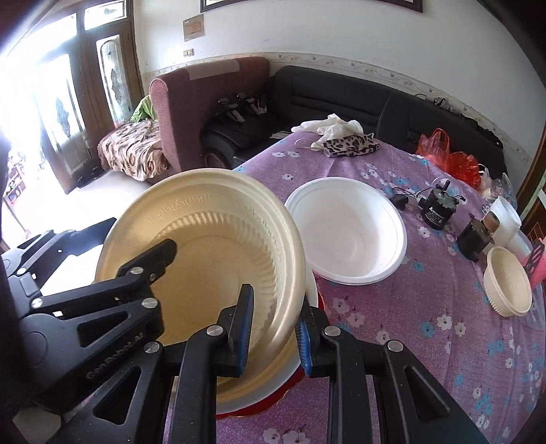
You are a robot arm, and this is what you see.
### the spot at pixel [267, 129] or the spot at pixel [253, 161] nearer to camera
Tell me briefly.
The spot at pixel [253, 161], I think.

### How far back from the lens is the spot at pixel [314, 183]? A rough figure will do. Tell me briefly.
Its depth is about 263 mm.

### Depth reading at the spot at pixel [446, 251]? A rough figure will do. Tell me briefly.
264 mm, roughly.

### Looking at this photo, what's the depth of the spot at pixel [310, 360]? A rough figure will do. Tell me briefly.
Around 66 mm.

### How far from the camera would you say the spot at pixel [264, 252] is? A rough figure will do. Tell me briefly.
142 mm from the camera.

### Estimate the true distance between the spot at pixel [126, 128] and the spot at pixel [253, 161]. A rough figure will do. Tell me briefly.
~2293 mm

